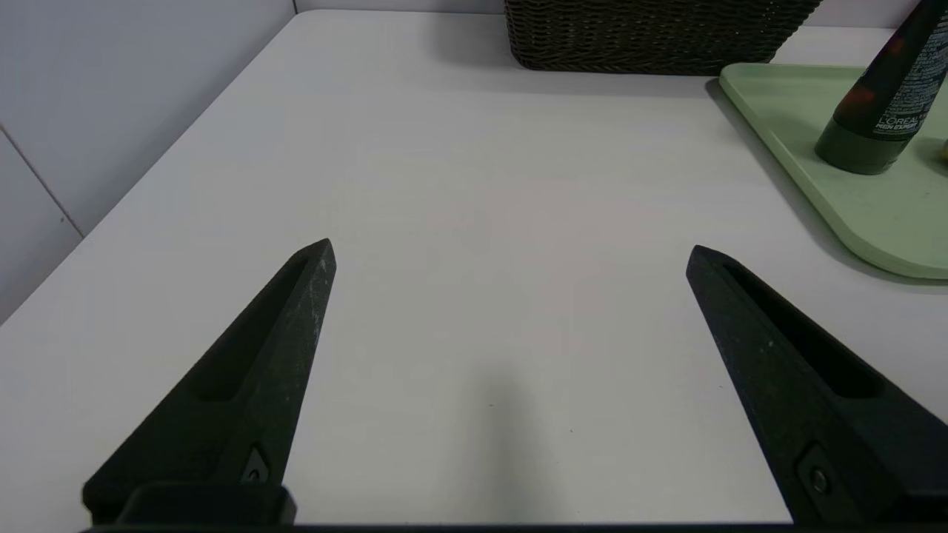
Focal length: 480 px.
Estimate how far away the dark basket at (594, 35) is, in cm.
40.9
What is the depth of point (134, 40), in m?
0.316
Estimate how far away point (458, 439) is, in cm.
18.3
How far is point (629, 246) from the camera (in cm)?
26.5
